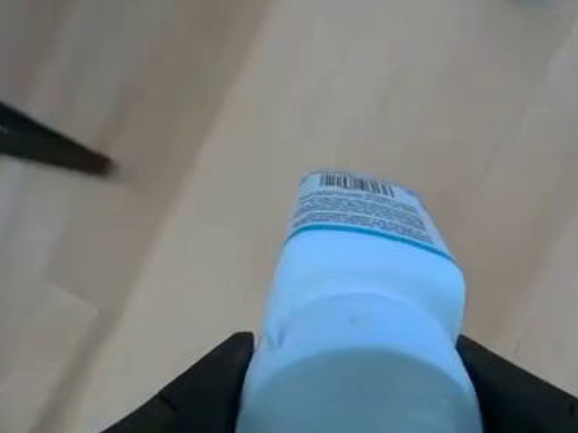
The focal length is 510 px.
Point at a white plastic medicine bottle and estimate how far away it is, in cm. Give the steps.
Location: (358, 355)
Edges: (259, 334), (473, 388)
Span in pixels = √((473 − 259)² + (388 − 334)²) = 221 px
Physical span ≈ 3.5 cm
Depth = focal length × physical span ÷ span in pixels = 510 × 3.5 ÷ 221 = 8.1 cm
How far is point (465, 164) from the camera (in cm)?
26.7
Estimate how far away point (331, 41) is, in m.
0.262
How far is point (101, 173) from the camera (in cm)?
27.3
